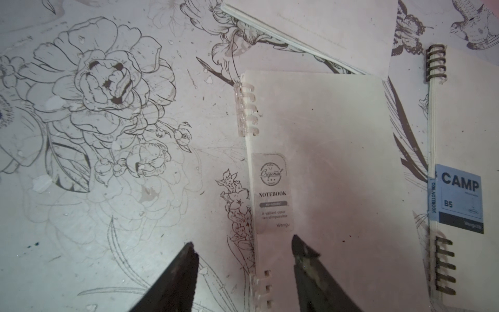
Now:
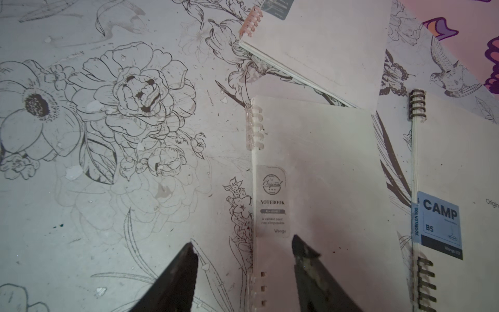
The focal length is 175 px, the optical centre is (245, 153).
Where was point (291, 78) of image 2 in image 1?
[286, 45]
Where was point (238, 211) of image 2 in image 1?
[235, 207]
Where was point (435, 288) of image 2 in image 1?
[454, 268]
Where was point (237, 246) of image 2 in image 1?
[236, 245]
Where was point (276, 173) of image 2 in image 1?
[275, 160]
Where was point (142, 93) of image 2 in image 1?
[110, 81]
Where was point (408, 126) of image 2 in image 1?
[424, 89]
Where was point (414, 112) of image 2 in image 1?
[432, 73]
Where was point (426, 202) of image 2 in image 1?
[444, 175]
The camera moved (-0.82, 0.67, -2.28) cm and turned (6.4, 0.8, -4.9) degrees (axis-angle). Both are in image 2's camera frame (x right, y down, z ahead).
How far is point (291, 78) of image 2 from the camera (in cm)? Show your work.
Match in image 1: (286, 45)
Lens distortion: small, but non-square pixels can throw off triangulation
Estimated depth ~ 21.5 cm
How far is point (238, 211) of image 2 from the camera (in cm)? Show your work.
Match in image 1: (235, 207)
Lens distortion: small
Without the rotation = (235, 207) rotated by (-6.4, -0.8, 4.9) degrees = (226, 228)
Shift in y = 228 - 211 = 17 px
Pixels from centre = 228 - 153 = 75 px
Depth = (focal length * move down - pixels from centre * move ahead) / shift = (175 * 0.67 - 75 * (-2.28)) / 17 = (117.25 - (-171)) / 17 = 288.25 / 17 = 17.0 cm
